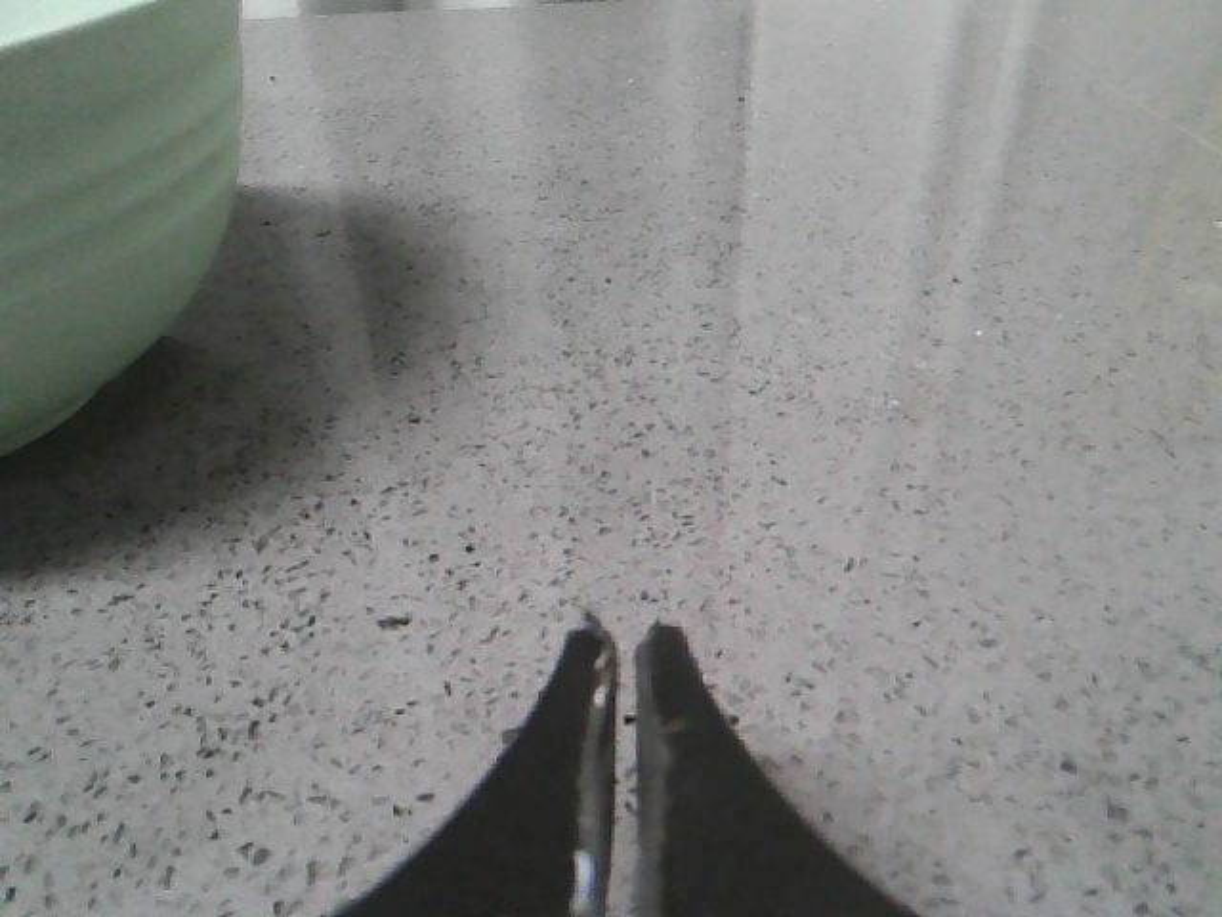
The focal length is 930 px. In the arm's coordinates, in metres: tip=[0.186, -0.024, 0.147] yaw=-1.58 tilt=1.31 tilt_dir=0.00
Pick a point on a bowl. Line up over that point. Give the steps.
Bowl: pixel (98, 193)
Spot straight below the gripper: (638, 857)
Offset right in the image ~ -0.090 m
Offset up in the image ~ 0.088 m
Image right, in the arm's axes = (cos(yaw), sin(yaw)) = (cos(-1.58), sin(-1.58)) = (-0.009, -1.000)
Image up, in the arm's axes = (-sin(yaw), cos(yaw)) = (1.000, -0.009)
Move = offset right * image right + offset up * image up = -0.090 * (-0.009, -1.000) + 0.088 * (1.000, -0.009) = (0.089, 0.089) m
New position = tip + move = (0.186, -0.024) + (0.089, 0.089) = (0.275, 0.065) m
Length of the move = sqrt(0.089**2 + 0.089**2) = 0.126 m
Lined up to begin with (within 0.02 m)? 0.126 >= 0.02, so no
